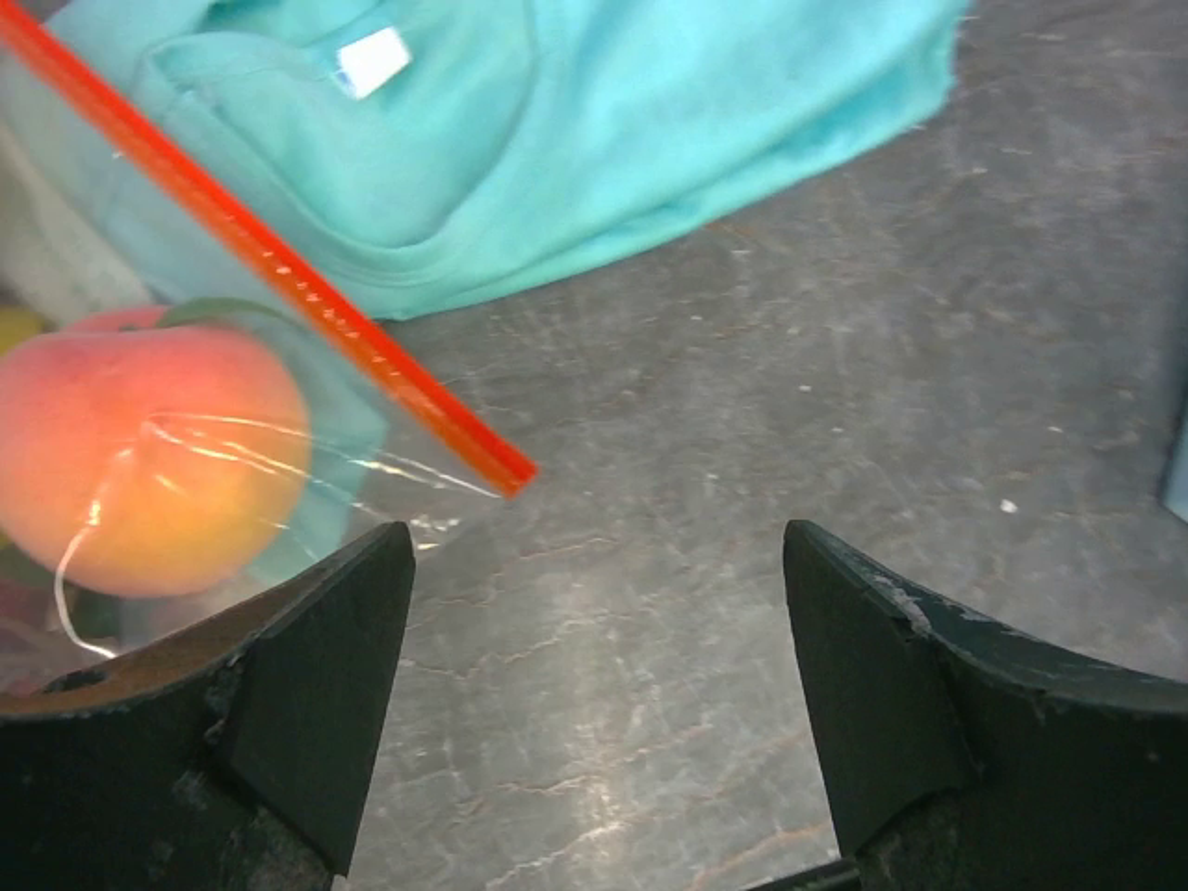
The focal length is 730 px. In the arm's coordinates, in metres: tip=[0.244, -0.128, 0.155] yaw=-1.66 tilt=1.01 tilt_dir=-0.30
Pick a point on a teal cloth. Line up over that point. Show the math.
Teal cloth: pixel (554, 138)
Spot straight below the gripper: (481, 527)
Gap right in the image ~ 0.021 m
Gap up in the image ~ 0.146 m
Image right, in the arm's axes = (cos(yaw), sin(yaw)) = (cos(-1.66), sin(-1.66)) = (-0.089, -0.996)
Image up, in the arm's axes = (-sin(yaw), cos(yaw)) = (0.996, -0.089)
Move = gap right * image right + gap up * image up = 0.021 * (-0.089, -0.996) + 0.146 * (0.996, -0.089) = (0.144, -0.034) m
New position = tip + move = (0.244, -0.128) + (0.144, -0.034) = (0.388, -0.162) m
Length of the move = sqrt(0.144**2 + (-0.034)**2) = 0.148 m
Lined up before the move (within 0.02 m)? 0.148 >= 0.02, so no
